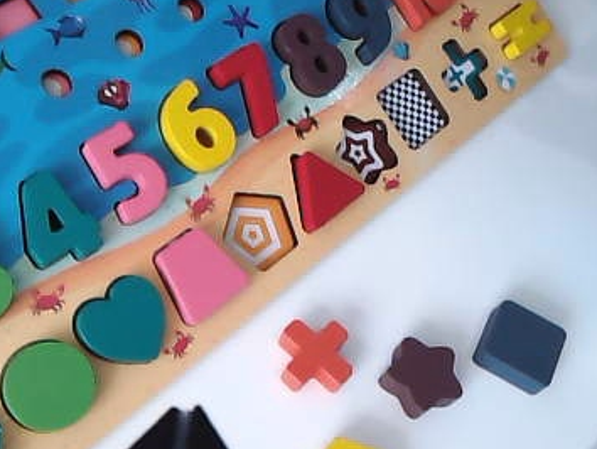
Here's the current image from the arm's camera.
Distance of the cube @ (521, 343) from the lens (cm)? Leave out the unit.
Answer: 33.7
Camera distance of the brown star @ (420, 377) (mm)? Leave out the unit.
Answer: 323
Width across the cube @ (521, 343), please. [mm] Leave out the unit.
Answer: 34
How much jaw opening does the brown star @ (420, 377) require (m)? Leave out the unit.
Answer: 0.031
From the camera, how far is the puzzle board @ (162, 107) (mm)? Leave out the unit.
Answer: 325
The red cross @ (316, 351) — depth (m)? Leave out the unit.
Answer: 0.322
